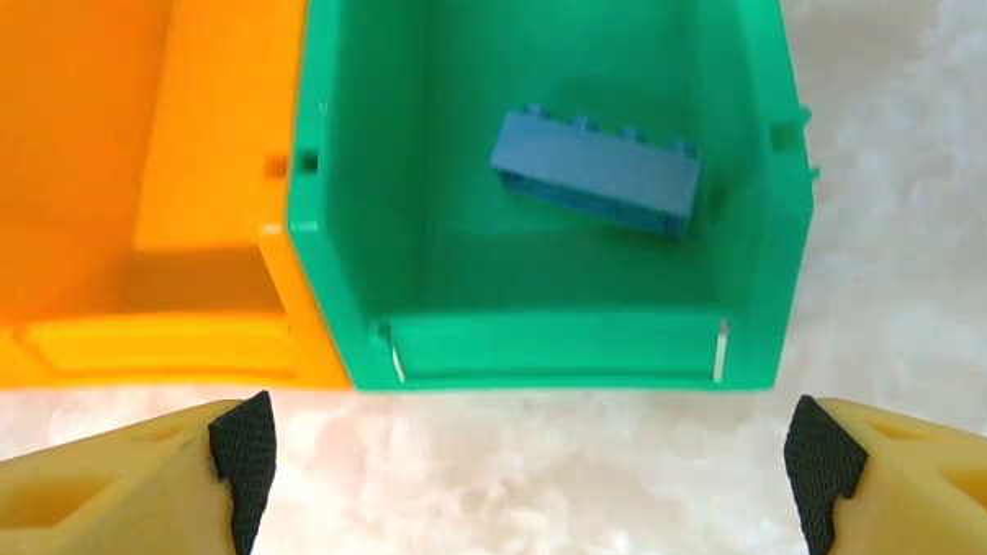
In the image, the sideways direction away from the green container at x=753, y=200 for the gripper is left.
Increasing the gripper's distance from the blue lego at x=598, y=171 requires a lateral move to the left.
